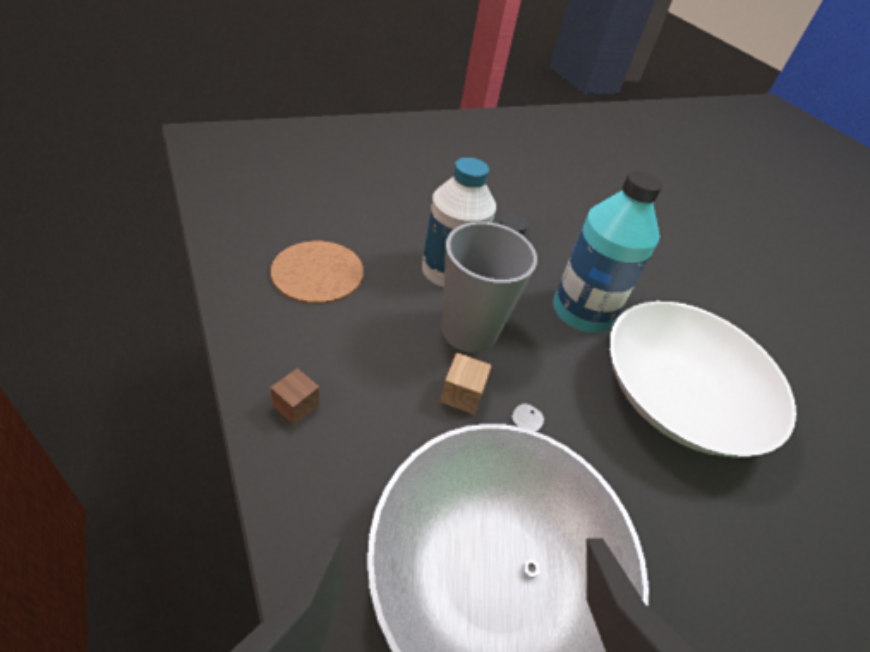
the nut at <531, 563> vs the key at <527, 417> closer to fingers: the nut
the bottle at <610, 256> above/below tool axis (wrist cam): up by 9.9 cm
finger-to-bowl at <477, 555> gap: 22.0 cm
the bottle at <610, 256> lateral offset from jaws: right by 12.7 cm
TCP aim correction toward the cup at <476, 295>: right by 0.9 cm, up by 6.6 cm
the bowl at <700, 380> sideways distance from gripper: right by 22.3 cm
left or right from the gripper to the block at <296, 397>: left
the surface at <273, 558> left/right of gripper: left
